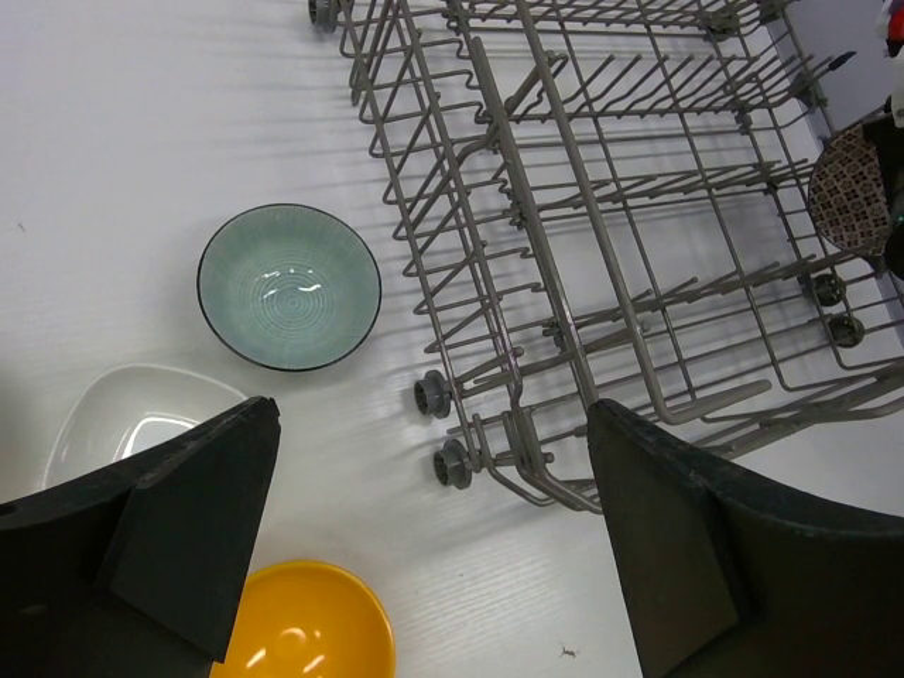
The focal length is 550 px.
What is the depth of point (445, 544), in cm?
39.3
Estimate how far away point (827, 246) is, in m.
0.587
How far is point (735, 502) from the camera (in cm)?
7.7
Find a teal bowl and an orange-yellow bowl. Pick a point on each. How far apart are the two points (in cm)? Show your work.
Teal bowl: pixel (290, 288), depth ≈ 37.7 cm
Orange-yellow bowl: pixel (312, 622), depth ≈ 33.0 cm
Gap in the image plane ≈ 20.7 cm
Depth gap = 37.7 - 33.0 = 4.7 cm
Total distance = √(gap in the image plane² + depth gap²) = √(20.7² + 4.7²) = 21.2 cm
